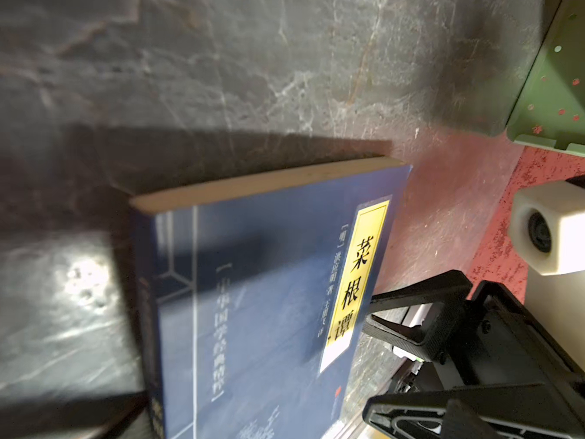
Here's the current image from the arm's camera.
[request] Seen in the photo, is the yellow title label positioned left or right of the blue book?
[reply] Right.
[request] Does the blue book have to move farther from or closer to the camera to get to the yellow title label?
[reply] Farther.
